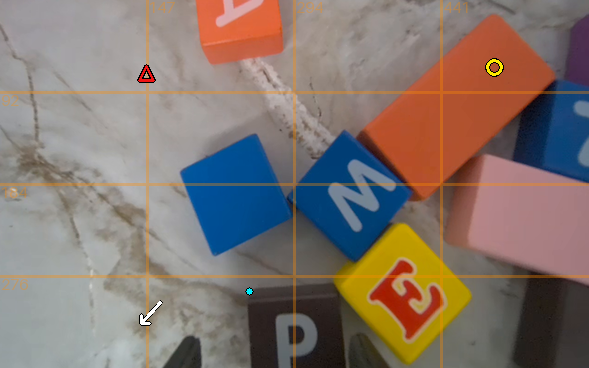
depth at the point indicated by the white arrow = 0.113 meters
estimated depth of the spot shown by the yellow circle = 0.107 meters
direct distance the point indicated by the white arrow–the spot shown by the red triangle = 0.090 meters
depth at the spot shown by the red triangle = 0.121 meters
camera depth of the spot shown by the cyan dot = 0.114 meters
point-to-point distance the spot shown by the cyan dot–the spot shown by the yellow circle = 0.111 meters
